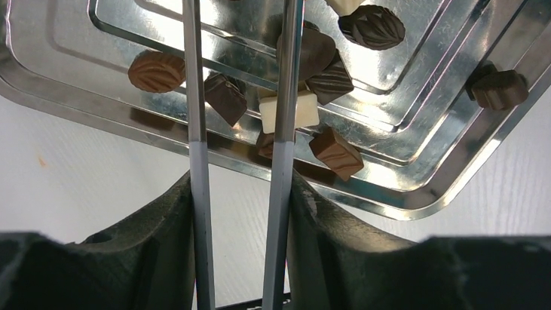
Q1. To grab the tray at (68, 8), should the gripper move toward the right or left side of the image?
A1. Left

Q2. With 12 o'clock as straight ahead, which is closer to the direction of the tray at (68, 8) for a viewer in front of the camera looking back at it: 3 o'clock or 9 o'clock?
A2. 3 o'clock

